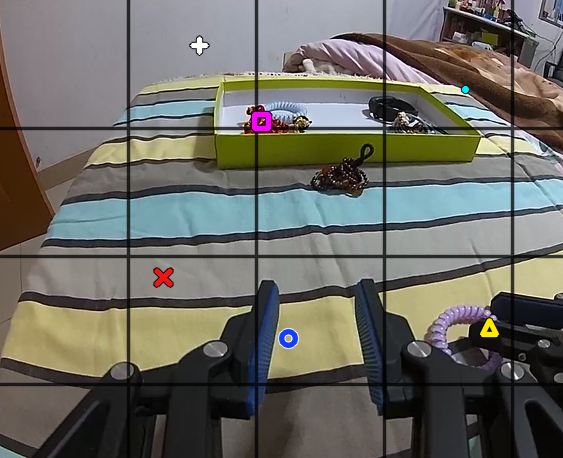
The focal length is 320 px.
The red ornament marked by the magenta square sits 31.2cm from the camera.
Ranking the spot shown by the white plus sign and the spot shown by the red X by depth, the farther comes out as the spot shown by the white plus sign.
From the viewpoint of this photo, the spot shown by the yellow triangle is 14.0cm away.
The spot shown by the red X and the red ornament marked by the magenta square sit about 19.5cm from each other.
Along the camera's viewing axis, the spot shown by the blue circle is 16.1cm out.
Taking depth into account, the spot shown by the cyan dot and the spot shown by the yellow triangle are 71.5cm apart.
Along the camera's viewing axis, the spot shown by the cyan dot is 62.7cm out.
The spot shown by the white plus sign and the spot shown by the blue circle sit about 130.9cm from each other.
